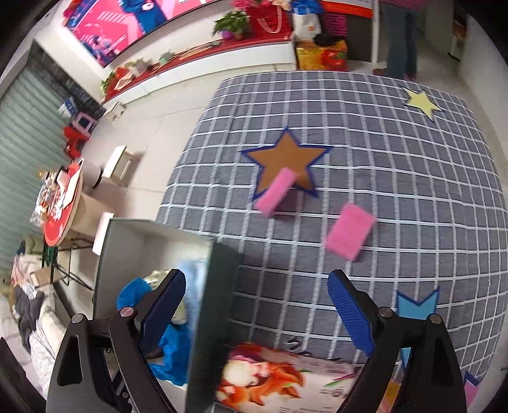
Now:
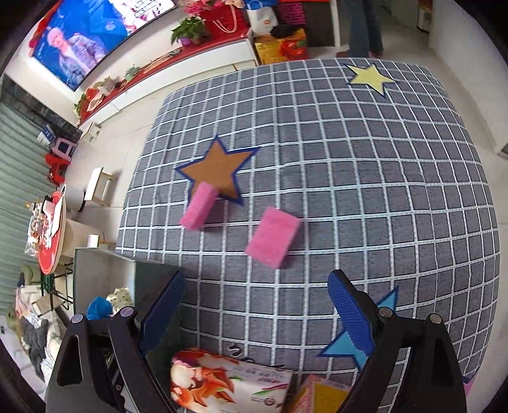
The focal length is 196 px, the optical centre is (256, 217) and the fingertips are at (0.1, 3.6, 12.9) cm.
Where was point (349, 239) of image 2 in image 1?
[408, 241]
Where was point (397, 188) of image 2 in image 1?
[443, 203]
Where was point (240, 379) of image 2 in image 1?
[310, 372]
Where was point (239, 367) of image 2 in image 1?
[302, 361]
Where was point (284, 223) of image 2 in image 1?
[360, 220]
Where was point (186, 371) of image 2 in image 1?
[248, 367]
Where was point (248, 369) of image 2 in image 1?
[312, 363]
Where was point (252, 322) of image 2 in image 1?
[318, 314]
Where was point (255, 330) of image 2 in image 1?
[319, 322]
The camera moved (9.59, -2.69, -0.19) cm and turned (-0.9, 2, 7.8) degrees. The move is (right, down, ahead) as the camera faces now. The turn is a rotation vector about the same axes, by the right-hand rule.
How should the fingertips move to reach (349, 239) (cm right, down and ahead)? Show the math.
In image 1: (408, 241)
Lens distortion: too large to triangulate
Depth by eye ≈ 23.2 cm
Right of the camera ≈ 12.0 cm
Down from the camera ≈ 2.8 cm
From the fingertips = (right, down, depth) - fingertips = (12.0, 2.8, 23.2) - (0.1, 3.6, 12.9) = (11.9, -0.8, 10.3) cm
Would closing now pinch that exact spot? no
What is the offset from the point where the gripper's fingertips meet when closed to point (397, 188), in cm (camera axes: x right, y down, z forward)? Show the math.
In image 1: (443, 203)
Lens distortion: too large to triangulate
Depth by eye ≈ 22.5 cm
Right of the camera ≈ 20.2 cm
Down from the camera ≈ -4.1 cm
From the fingertips = (right, down, depth) - fingertips = (20.2, -4.1, 22.5) - (0.1, 3.6, 12.9) = (20.1, -7.7, 9.6) cm
Would closing now pinch that exact spot? no
